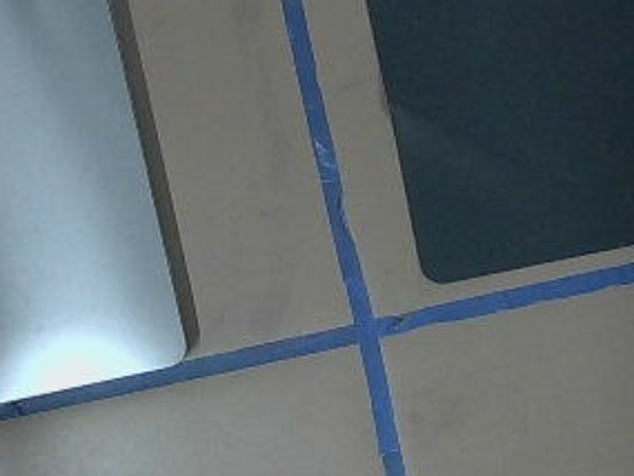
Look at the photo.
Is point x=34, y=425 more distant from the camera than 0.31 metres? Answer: Yes
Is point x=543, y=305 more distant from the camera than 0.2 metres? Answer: Yes
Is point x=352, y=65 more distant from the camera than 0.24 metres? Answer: Yes
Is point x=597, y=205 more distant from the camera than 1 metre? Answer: No
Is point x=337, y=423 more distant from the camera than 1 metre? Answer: No
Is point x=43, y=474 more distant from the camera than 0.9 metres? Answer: No
